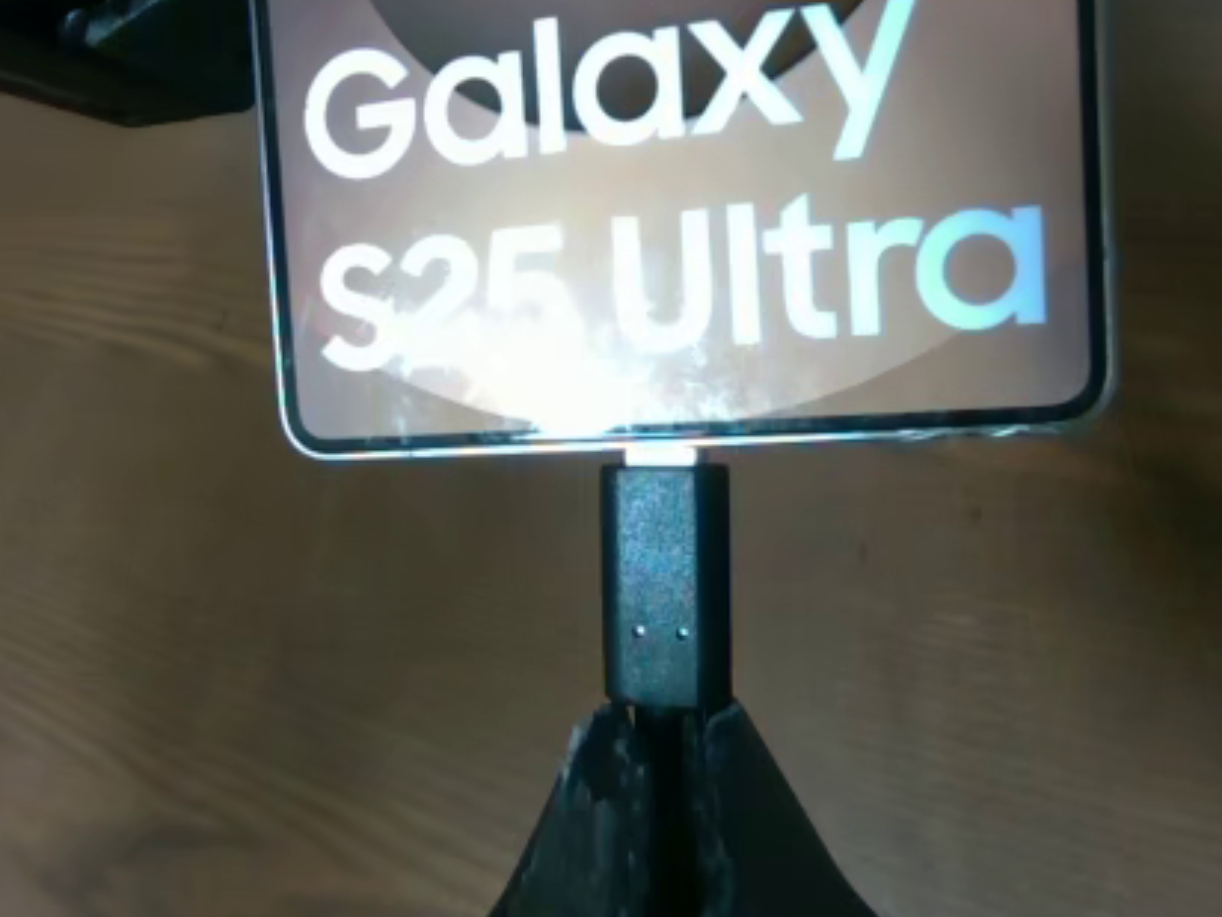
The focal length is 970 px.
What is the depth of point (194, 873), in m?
0.352
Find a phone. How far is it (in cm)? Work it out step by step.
Location: (686, 143)
Edge pixels: (265, 185), (1101, 152)
Span in the image = √((1101 − 265)² + (185 − 152)²) = 837 px
Physical span ≈ 7.5 cm
Depth = focal length × physical span ÷ span in the image = 970 × 7.5 ÷ 837 = 8.7 cm
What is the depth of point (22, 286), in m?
0.530
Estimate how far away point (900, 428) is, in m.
0.080
